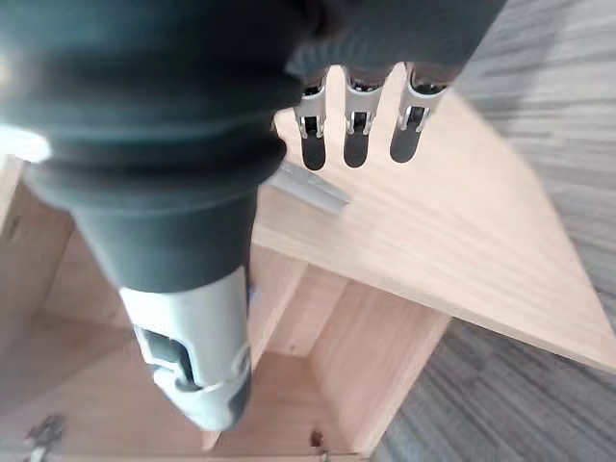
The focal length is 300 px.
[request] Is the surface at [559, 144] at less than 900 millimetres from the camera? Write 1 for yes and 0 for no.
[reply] 1
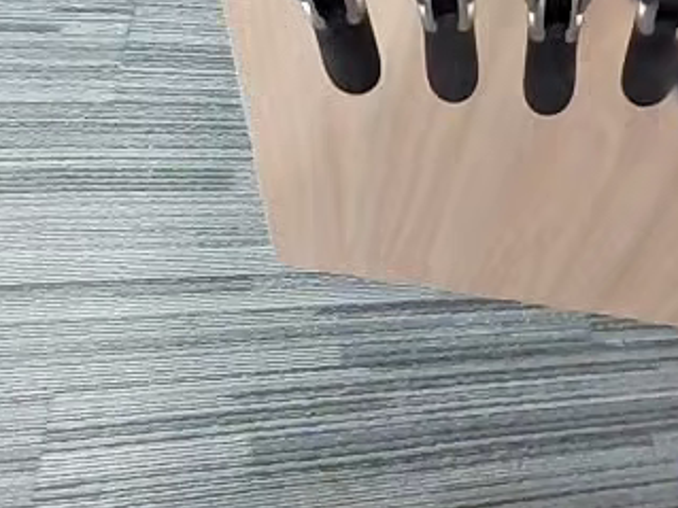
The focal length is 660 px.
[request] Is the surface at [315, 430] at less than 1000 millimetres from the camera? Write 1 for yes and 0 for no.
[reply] 1
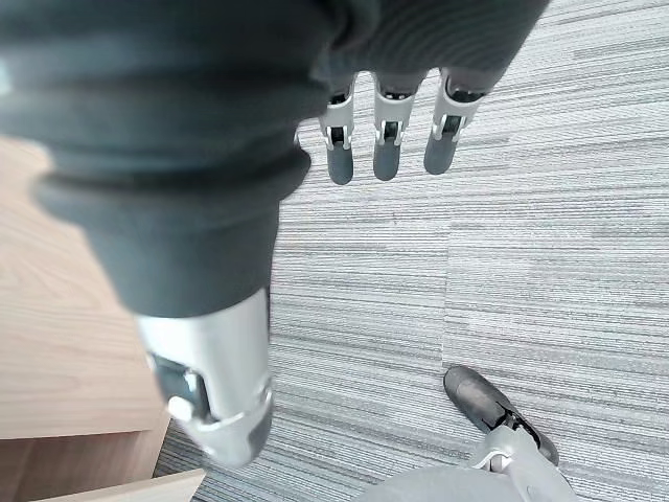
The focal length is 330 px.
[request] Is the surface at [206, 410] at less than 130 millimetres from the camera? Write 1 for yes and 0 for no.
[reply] 1
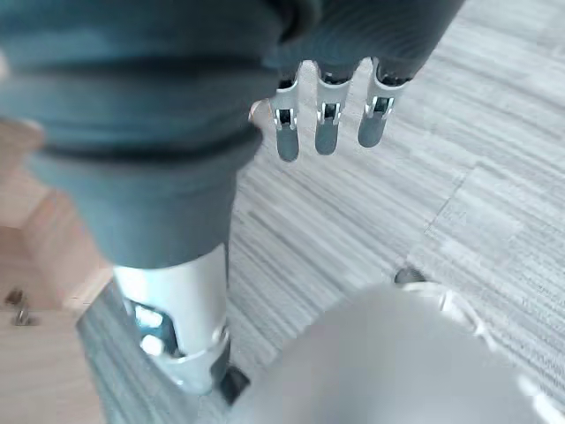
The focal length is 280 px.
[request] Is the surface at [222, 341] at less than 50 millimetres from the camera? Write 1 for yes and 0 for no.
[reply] 0
